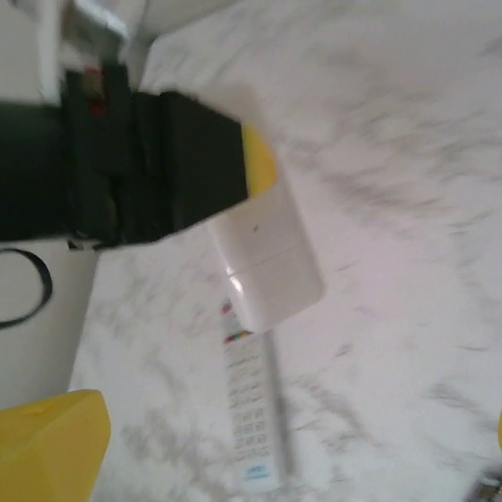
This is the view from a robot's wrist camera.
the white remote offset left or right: 0.049 m to the left
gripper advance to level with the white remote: 0.228 m
